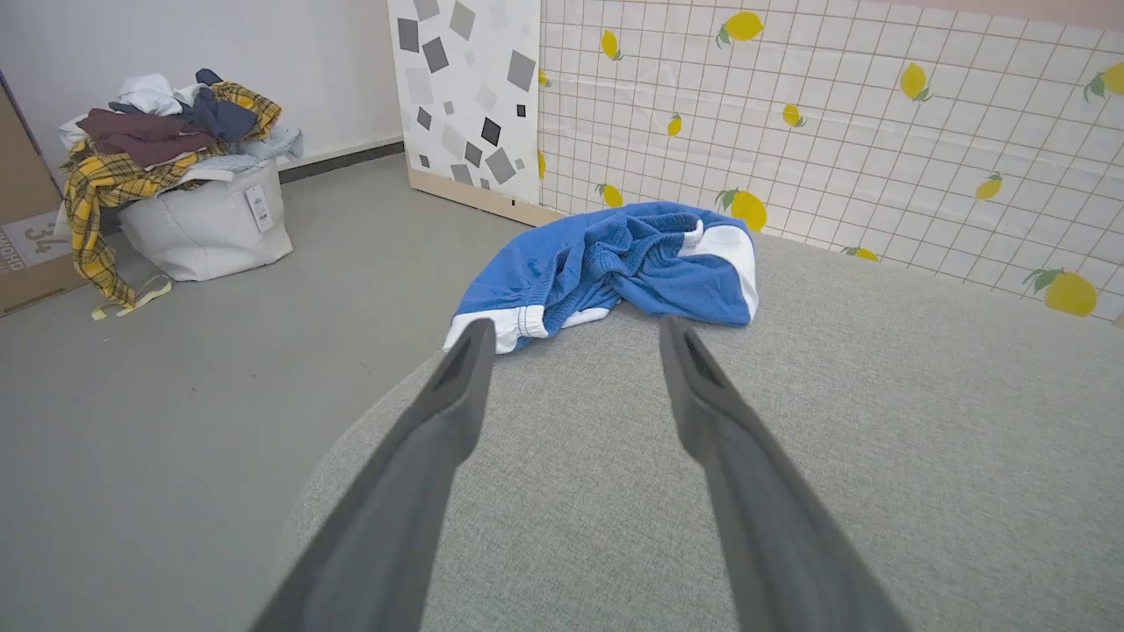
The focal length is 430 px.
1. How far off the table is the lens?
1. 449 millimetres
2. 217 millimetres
2
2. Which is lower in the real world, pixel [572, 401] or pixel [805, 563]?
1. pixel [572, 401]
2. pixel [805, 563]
1
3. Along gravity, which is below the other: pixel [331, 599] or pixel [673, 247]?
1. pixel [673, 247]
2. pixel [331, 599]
1
